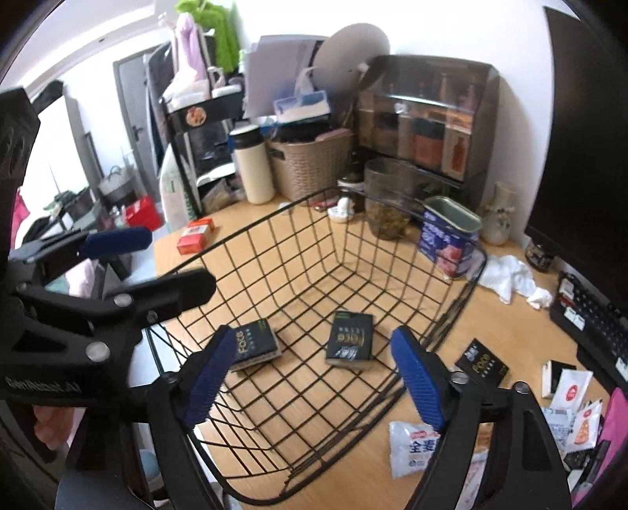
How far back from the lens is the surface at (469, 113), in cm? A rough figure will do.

Roughly 24 cm

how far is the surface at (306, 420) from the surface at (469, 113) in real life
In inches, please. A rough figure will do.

Roughly 17 in

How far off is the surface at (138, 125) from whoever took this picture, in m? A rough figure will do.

Roughly 1.93 m

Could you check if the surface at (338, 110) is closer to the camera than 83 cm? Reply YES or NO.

YES

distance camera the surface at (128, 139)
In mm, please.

Roughly 1918 mm

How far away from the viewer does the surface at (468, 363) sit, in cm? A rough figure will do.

Roughly 20 cm

